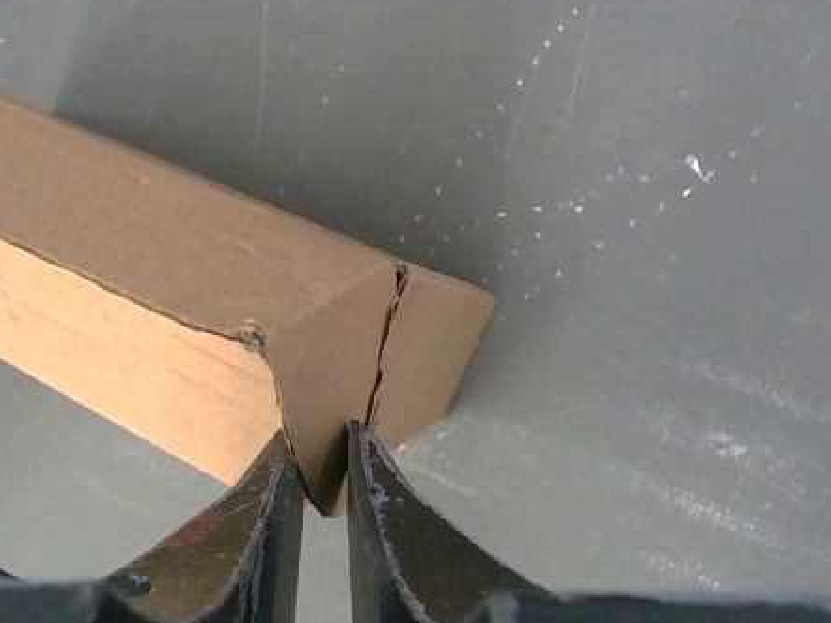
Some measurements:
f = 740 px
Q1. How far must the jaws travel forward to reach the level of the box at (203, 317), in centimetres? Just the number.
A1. 0.8

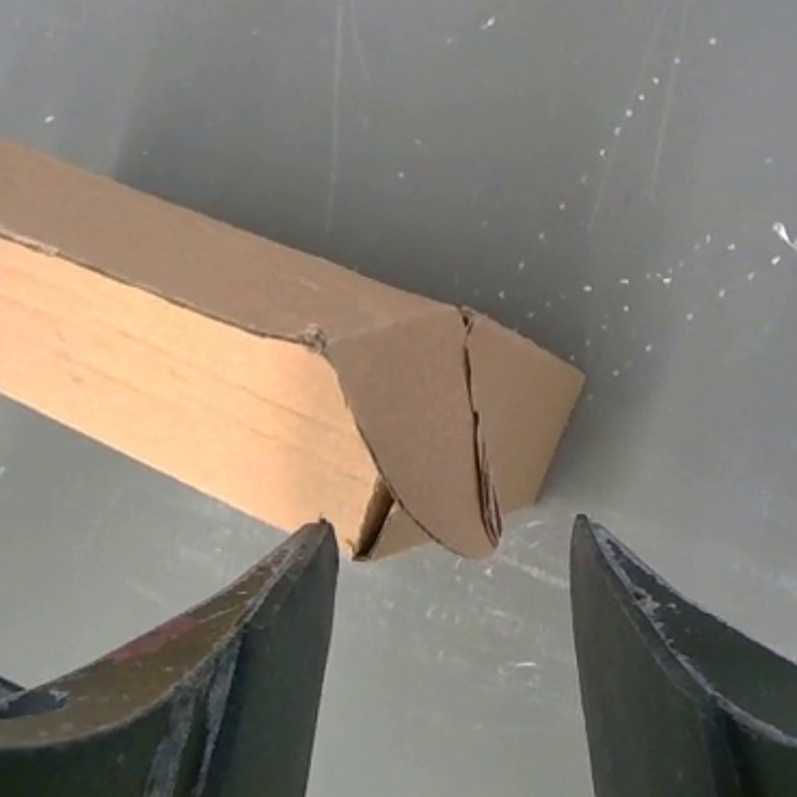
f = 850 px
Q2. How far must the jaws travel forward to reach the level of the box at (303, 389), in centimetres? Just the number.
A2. 4.9

